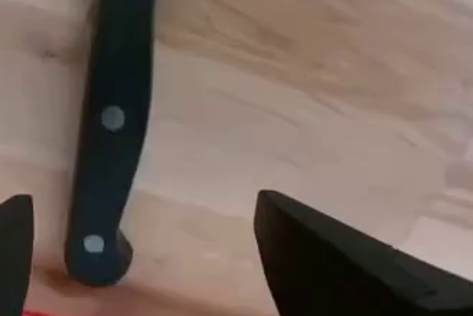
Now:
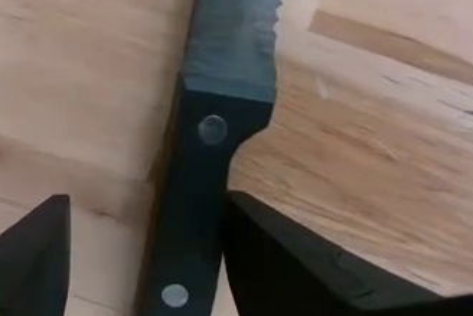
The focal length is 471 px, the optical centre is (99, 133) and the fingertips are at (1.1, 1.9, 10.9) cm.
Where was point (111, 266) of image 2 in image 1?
[58, 103]
